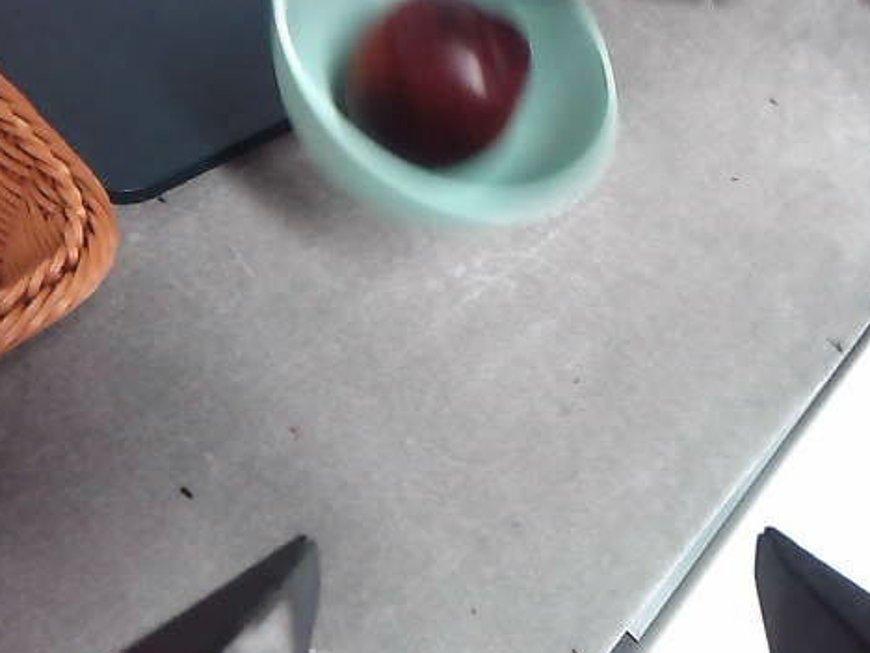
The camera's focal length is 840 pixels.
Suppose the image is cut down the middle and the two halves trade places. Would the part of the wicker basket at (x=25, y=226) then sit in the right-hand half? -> yes
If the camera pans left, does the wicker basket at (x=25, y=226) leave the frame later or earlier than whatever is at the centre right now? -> later
